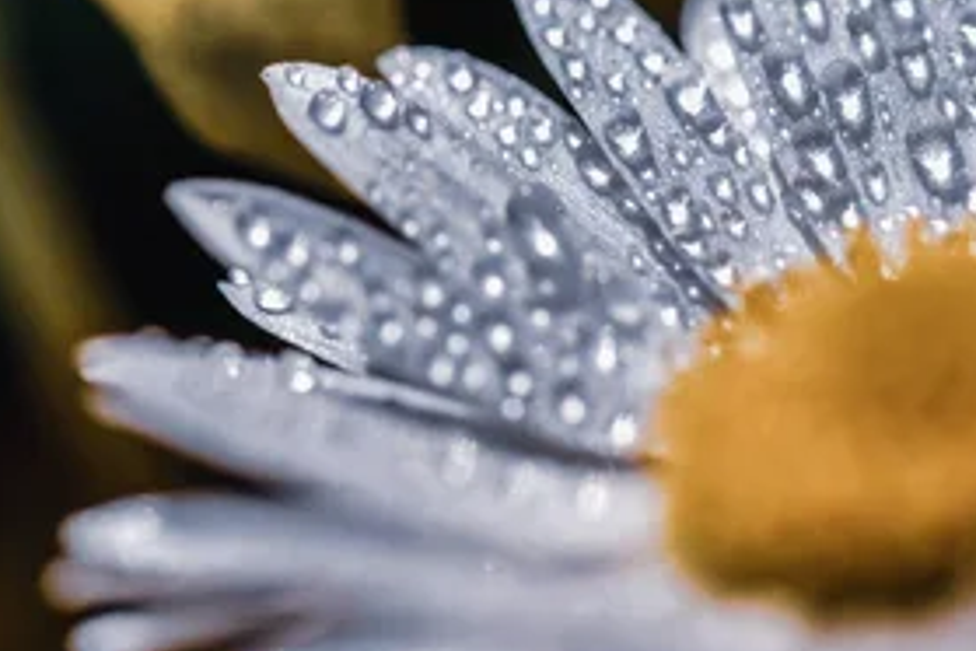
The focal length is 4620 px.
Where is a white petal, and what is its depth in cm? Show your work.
Pixel: (355, 449)
Endpoints: (82, 365), (648, 533)
Apparent span = sqrt((648 - 82)^2 + (533 - 365)^2) = 590 px
True span: about 1.2 cm
Depth = focal length * true span / apparent span = 4620 * 1.2 / 590 = 9.4 cm
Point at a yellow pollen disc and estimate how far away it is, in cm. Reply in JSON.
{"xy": [949, 414], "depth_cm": 10.0}
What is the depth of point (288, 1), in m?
0.111
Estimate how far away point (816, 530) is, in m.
0.097
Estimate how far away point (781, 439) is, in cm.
10.1
